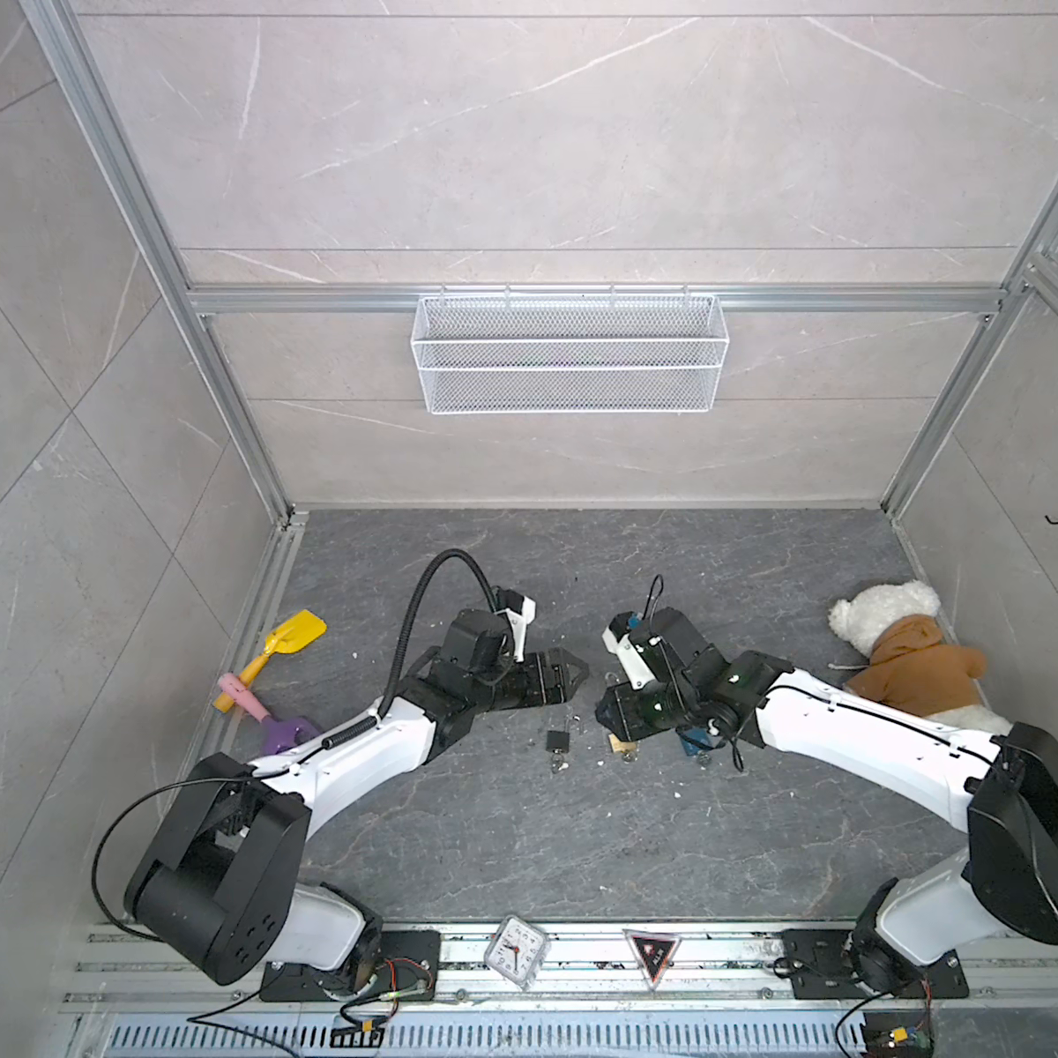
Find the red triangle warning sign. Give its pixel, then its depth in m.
(656, 949), 0.760 m
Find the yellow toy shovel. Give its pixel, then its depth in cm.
(306, 626), 105.6 cm
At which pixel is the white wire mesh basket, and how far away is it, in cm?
(467, 364), 95.6 cm
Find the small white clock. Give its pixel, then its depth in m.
(517, 949), 0.746 m
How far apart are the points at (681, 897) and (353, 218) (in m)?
0.98
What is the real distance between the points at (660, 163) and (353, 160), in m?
0.39
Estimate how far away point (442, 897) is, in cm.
79.9
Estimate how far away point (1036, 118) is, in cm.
78.2
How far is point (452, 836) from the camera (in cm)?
84.8
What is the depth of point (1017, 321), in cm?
95.0
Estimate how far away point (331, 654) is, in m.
1.03
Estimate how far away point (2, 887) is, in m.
0.65
